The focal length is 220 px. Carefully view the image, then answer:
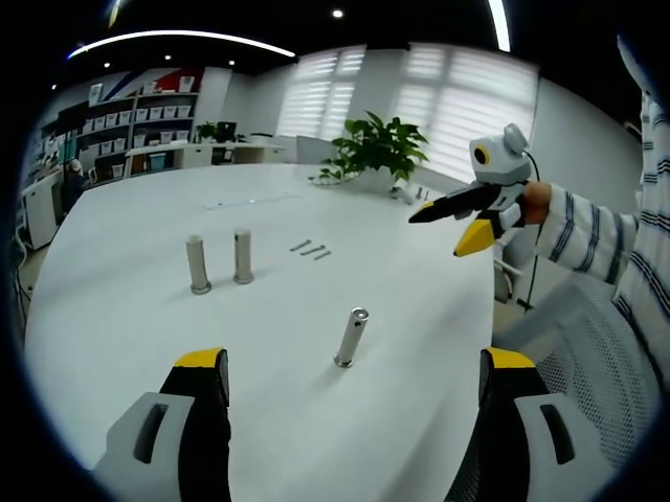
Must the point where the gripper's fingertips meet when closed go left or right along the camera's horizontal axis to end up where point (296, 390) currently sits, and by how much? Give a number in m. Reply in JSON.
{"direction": "left", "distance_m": 0.047}

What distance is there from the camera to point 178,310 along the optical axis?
178mm

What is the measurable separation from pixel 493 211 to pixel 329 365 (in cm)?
22.1

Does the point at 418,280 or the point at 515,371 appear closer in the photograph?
the point at 515,371

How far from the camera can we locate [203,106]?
3.202 m

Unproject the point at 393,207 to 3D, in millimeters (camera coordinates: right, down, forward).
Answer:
(156, -176, 781)

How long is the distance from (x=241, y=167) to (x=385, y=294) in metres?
0.957

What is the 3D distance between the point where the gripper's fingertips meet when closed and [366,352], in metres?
0.099

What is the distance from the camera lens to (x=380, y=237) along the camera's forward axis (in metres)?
0.483

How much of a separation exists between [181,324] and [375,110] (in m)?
3.110

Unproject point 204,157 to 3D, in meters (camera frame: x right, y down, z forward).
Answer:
(-1.770, -1.205, 2.083)

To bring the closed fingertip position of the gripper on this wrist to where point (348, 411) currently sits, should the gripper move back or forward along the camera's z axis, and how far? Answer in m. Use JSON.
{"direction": "forward", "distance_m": 0.030}

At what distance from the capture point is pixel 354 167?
2.699 ft

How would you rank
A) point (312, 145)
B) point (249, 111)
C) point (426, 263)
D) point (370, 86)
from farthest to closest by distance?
1. point (249, 111)
2. point (370, 86)
3. point (312, 145)
4. point (426, 263)

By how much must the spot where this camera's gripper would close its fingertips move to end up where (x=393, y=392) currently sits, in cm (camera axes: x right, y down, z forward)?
(3.5, 6.4, 5.3)

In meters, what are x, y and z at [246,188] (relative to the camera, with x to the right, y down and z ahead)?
(-0.316, -0.206, 0.605)

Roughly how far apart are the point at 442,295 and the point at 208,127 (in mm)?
3408

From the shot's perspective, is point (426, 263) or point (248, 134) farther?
point (248, 134)

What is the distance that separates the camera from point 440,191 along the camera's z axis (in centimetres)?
229.8

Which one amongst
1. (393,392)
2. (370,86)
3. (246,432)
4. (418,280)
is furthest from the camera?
(370,86)

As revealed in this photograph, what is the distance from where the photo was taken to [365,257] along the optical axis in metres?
0.384

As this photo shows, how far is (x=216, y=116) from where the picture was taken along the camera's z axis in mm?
3597

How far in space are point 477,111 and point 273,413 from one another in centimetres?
280.7

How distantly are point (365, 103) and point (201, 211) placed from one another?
2.975 m

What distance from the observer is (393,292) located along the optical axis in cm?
30.9

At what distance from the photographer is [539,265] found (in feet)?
5.639

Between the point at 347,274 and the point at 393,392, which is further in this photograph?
the point at 347,274
